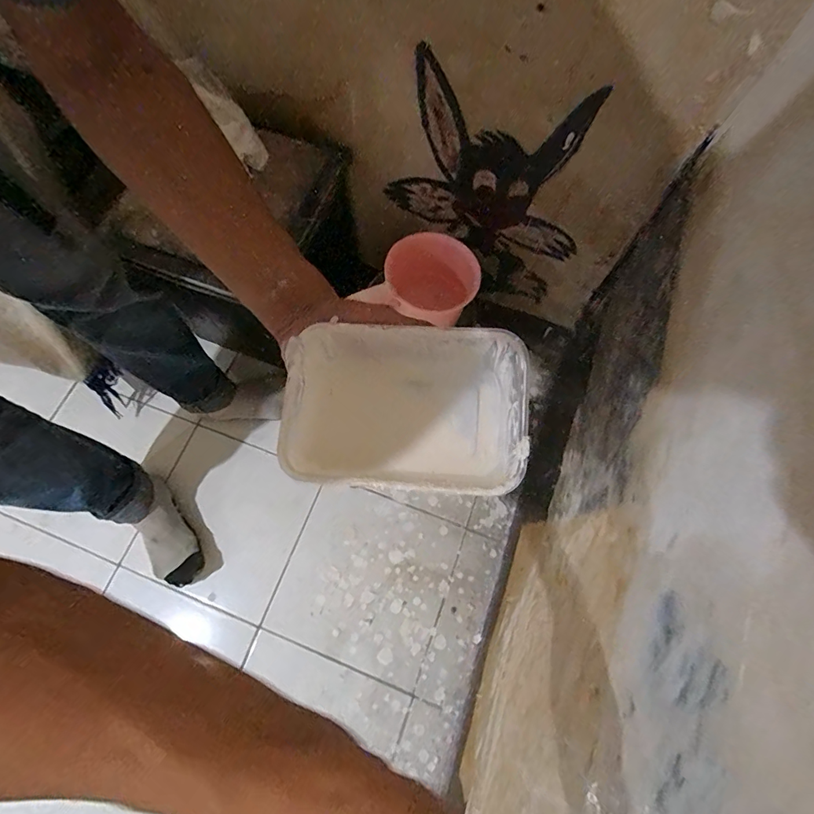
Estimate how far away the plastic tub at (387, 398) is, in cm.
31.9
